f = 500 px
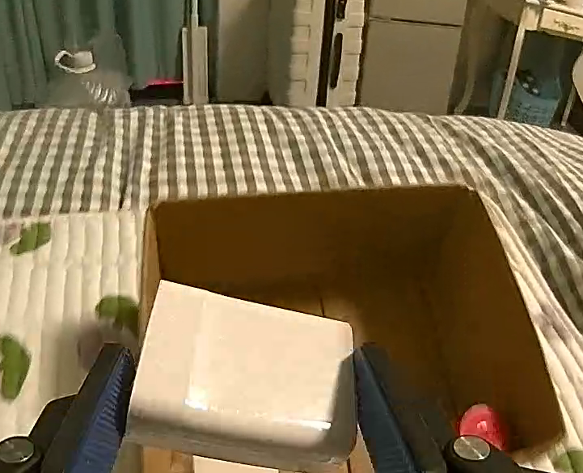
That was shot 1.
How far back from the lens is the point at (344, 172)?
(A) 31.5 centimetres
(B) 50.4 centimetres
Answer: (B)
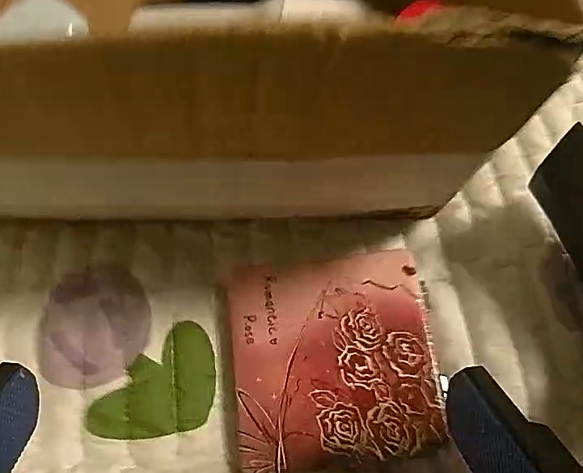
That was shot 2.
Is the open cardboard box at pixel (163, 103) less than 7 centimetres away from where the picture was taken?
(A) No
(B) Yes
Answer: (A)
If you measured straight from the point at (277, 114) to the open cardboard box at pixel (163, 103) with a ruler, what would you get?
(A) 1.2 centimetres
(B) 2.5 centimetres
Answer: (B)
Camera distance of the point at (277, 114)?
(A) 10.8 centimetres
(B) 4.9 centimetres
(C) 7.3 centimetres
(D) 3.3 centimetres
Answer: (A)
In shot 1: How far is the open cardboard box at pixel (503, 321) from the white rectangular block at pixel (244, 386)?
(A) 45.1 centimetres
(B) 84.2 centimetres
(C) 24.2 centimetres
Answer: (C)
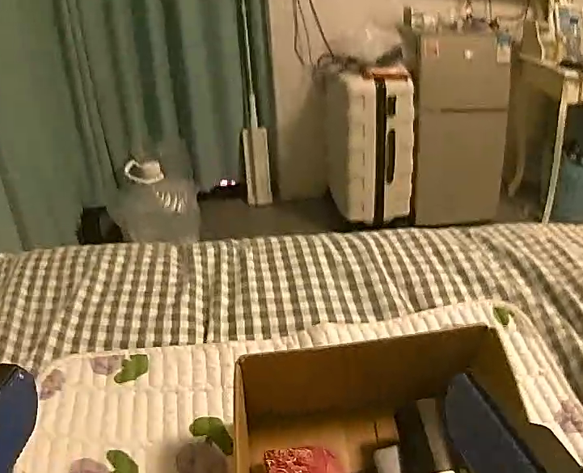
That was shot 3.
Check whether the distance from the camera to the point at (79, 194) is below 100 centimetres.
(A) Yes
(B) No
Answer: (B)
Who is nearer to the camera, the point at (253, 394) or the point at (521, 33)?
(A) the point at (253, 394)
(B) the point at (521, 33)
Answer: (A)
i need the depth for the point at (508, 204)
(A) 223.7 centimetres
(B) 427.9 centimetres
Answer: (A)
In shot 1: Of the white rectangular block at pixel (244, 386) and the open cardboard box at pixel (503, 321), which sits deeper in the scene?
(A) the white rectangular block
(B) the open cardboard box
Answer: (B)
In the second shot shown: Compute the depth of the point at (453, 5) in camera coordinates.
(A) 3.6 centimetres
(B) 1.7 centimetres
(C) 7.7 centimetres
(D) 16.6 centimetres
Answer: (D)
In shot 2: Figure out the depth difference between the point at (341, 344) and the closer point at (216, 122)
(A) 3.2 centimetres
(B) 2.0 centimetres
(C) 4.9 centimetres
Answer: (C)
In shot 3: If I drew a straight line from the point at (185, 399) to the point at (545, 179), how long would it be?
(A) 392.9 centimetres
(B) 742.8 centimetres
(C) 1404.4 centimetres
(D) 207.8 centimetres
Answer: (D)
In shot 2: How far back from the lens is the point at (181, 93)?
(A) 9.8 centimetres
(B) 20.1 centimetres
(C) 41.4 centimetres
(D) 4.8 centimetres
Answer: (A)
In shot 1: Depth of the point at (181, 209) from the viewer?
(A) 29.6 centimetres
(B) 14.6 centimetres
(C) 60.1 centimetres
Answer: (A)
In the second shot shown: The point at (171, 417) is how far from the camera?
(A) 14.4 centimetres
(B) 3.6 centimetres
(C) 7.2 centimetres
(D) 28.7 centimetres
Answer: (A)
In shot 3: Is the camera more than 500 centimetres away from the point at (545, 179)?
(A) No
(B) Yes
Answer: (A)
